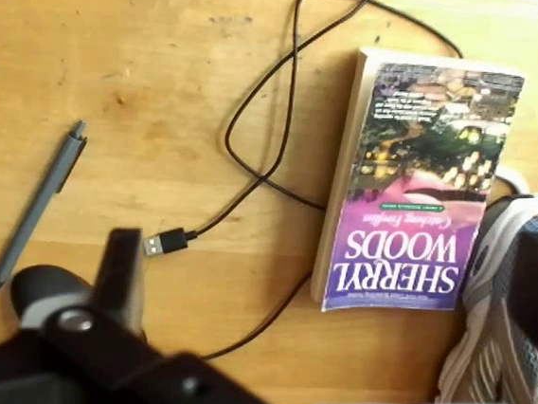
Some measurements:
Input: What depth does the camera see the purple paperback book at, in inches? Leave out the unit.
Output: 17.1
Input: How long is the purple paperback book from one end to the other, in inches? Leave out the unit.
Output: 6.8
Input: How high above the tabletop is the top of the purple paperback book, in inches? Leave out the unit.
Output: 1.9
